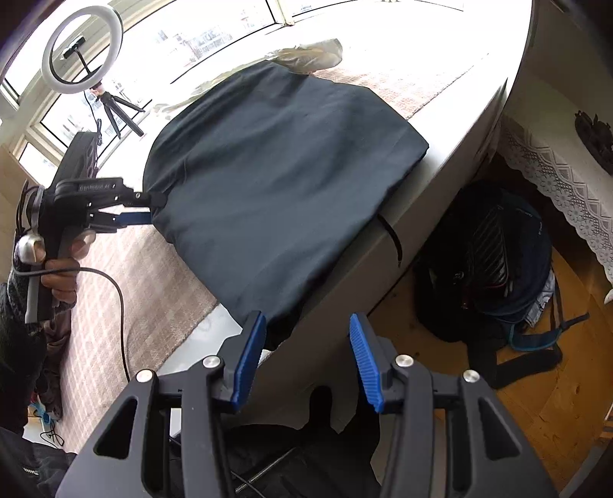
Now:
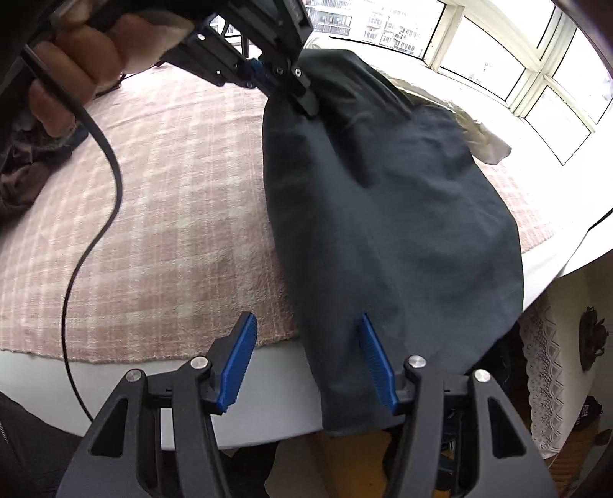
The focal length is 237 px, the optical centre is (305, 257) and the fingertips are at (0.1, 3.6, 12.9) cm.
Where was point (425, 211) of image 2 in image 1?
[266, 151]
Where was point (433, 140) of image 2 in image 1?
[256, 96]
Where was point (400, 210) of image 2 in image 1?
[245, 166]
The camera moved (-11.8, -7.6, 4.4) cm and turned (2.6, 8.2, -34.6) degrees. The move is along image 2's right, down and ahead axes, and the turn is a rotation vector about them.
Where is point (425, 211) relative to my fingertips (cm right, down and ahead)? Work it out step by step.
In image 1: (266, 151)
Lens distortion: too large to triangulate
Estimated depth ≈ 19.1 cm
Right of the camera ≈ 10.8 cm
Down from the camera ≈ -4.1 cm
From the fingertips = (right, down, depth) − fingertips = (10.8, -4.1, 19.1) − (0.1, 3.6, 12.9) = (10.7, -7.7, 6.2) cm
Would the fingertips close on that exact spot? no
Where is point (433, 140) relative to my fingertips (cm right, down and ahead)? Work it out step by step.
In image 1: (256, 96)
Lens distortion: too large to triangulate
Estimated depth ≈ 22.2 cm
Right of the camera ≈ 14.9 cm
Down from the camera ≈ -13.6 cm
From the fingertips = (right, down, depth) − fingertips = (14.9, -13.6, 22.2) − (0.1, 3.6, 12.9) = (14.8, -17.2, 9.3) cm
Would the fingertips close on that exact spot? no
